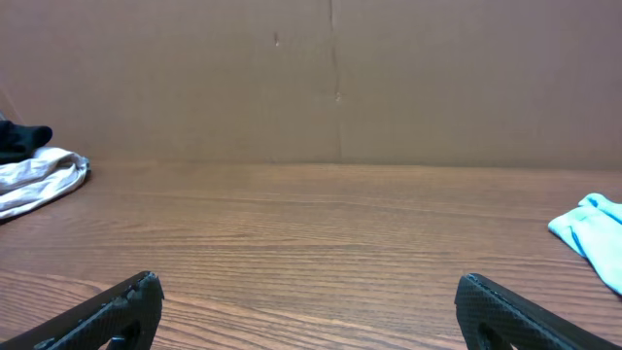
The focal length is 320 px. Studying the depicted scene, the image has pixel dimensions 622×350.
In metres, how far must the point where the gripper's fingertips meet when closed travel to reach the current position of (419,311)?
0.258

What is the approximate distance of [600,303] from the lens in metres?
0.296

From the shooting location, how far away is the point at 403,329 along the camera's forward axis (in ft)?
0.952

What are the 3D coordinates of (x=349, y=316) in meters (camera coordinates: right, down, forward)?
(0.041, 0.140, 0.309)

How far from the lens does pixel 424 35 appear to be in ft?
1.678

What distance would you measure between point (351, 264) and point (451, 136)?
0.343 meters

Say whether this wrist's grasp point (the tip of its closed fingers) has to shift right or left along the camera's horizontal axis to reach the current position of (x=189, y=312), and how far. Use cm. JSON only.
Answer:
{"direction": "left", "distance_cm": 12.5}

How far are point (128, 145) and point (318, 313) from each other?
655 millimetres

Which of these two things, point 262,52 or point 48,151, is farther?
point 48,151

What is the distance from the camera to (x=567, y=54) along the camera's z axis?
1.582 feet

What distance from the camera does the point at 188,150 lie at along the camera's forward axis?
720 millimetres

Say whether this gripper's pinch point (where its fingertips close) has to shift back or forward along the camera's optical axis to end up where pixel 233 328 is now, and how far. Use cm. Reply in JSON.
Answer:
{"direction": "forward", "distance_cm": 21.2}

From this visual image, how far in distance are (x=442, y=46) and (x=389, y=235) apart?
32.7 centimetres

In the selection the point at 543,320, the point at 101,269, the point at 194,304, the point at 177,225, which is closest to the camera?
the point at 543,320

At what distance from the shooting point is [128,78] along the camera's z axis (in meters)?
0.663

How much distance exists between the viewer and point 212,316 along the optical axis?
1.055 ft

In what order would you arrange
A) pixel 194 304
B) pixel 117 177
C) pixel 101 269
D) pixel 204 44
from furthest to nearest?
pixel 117 177 → pixel 204 44 → pixel 101 269 → pixel 194 304

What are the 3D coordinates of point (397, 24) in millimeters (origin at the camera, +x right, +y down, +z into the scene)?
(145, -243, 513)

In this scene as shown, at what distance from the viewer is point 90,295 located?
364mm

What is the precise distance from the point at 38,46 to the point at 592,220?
1023 mm

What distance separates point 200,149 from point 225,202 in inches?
8.86

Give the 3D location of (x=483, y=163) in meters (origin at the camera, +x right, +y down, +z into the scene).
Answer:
(0.329, -0.019, 0.588)

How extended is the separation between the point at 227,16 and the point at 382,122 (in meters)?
0.340

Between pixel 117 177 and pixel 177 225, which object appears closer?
pixel 177 225

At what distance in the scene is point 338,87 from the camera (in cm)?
58.2

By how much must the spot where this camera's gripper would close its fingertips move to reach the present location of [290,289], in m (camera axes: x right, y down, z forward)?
(-0.020, 0.093, 0.252)

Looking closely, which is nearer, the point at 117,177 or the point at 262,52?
the point at 262,52
